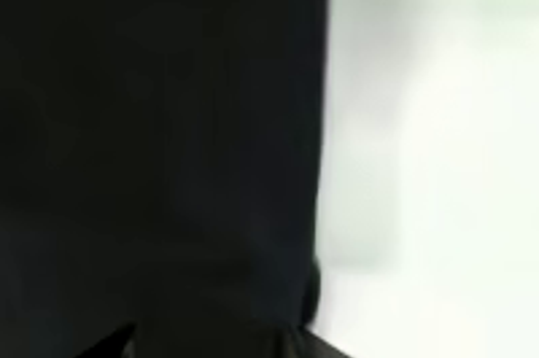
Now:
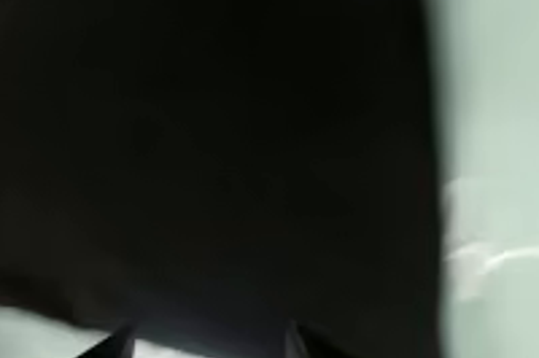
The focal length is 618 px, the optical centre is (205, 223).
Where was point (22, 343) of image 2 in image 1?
out of view
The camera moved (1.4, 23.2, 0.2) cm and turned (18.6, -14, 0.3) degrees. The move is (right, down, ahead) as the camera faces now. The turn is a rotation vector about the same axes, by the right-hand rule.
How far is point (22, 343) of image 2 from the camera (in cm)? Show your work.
Same point in image 1: out of view, so can't triangulate
Estimated depth ~ 41.8 cm
